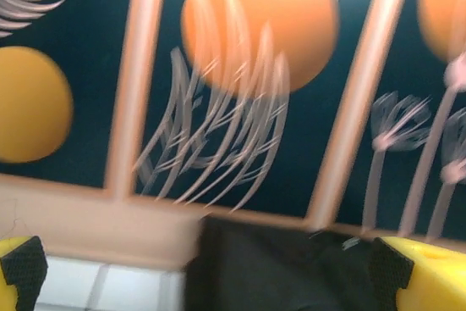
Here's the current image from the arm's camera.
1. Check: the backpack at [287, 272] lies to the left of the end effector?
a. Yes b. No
b. No
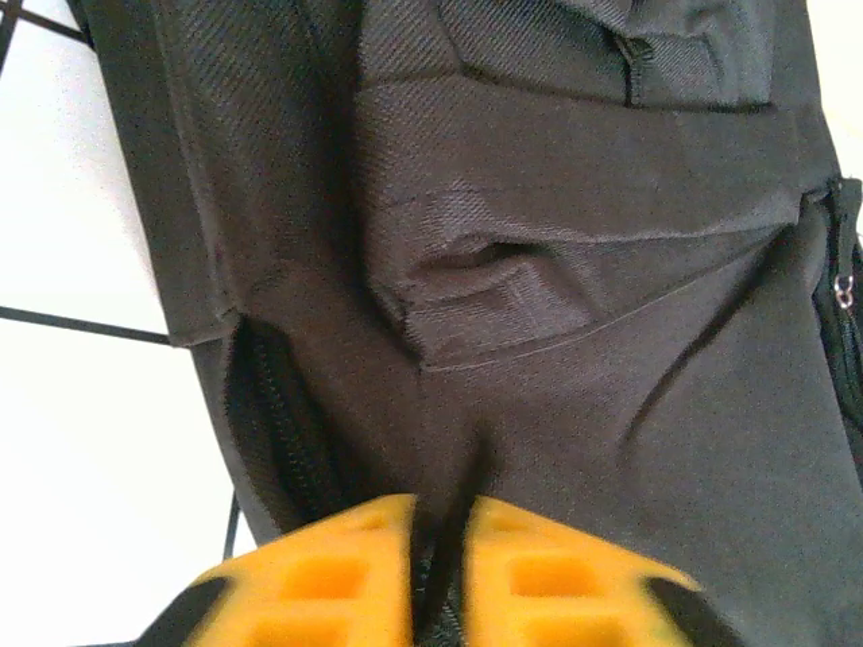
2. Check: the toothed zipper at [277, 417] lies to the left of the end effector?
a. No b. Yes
b. Yes
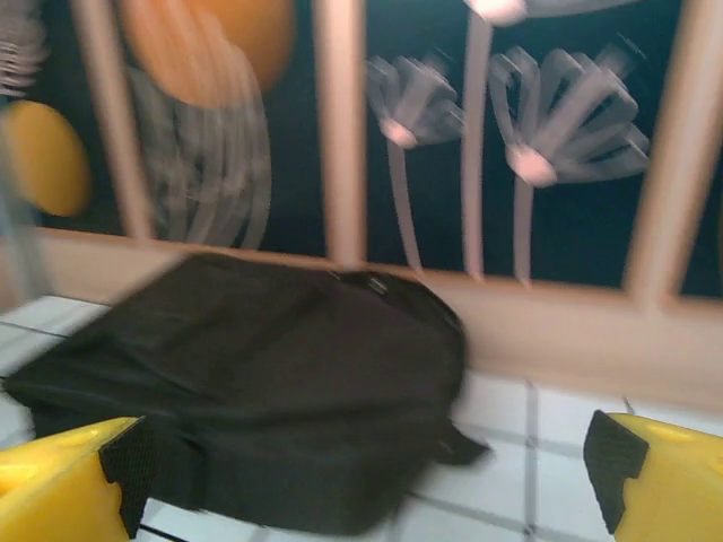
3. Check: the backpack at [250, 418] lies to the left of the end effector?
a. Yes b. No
a. Yes
